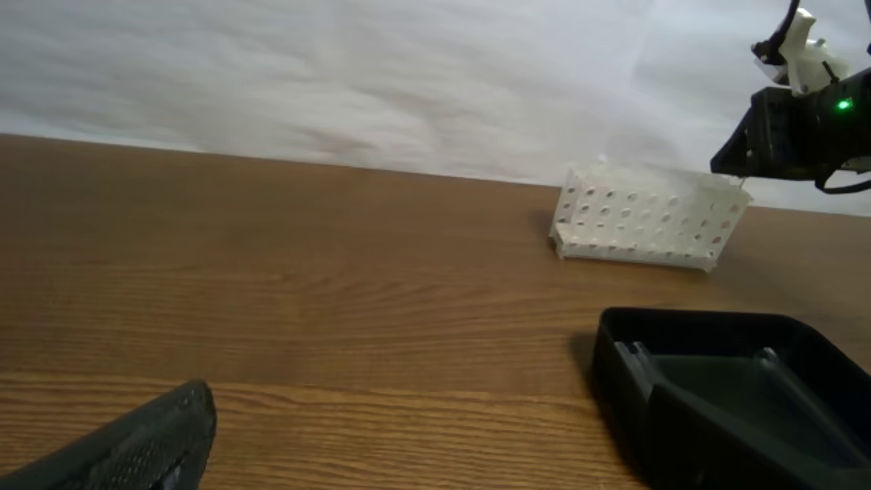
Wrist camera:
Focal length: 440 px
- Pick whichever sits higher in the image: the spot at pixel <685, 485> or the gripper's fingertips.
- the gripper's fingertips
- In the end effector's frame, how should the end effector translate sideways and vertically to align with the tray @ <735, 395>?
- right 230 mm and down 175 mm
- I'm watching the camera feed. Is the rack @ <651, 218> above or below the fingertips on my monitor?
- above
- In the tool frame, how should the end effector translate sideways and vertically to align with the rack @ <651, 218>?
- right 227 mm and down 105 mm
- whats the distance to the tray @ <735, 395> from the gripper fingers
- 342 mm
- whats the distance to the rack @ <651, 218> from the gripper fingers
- 442 mm
